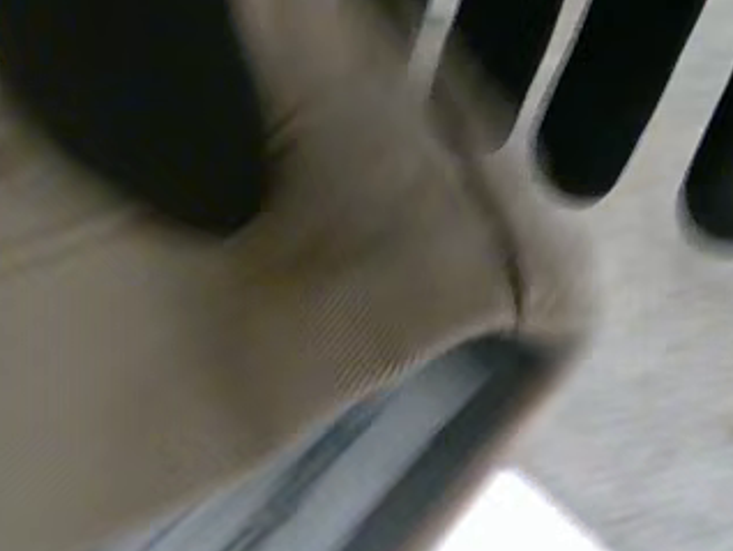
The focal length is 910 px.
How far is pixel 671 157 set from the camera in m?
0.47

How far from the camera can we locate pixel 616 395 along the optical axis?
0.51 metres

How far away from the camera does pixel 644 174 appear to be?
481mm

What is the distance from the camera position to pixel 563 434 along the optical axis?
1.709 feet

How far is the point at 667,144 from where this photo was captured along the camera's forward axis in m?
0.47
